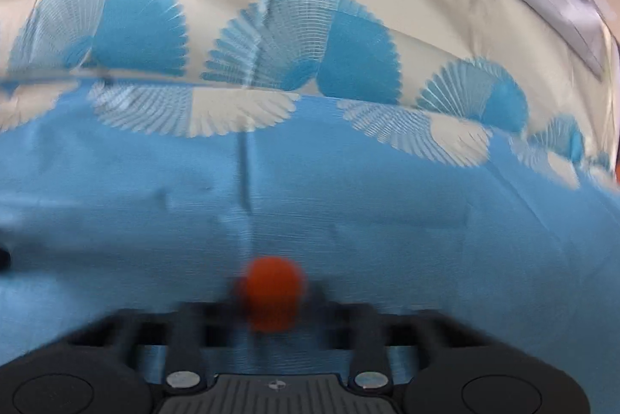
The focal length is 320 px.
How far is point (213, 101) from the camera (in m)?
0.348
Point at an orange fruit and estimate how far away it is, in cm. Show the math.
Location: (272, 295)
Opposite edges: (256, 331), (280, 257)
Size in the image = √((280 - 256)² + (331 - 257)²) = 78 px
True size ≈ 3.3 cm
Depth = focal length · true size / size in the image = 320 · 3.3 / 78 = 13.5 cm
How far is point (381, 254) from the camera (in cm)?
20.1
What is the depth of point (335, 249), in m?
0.199
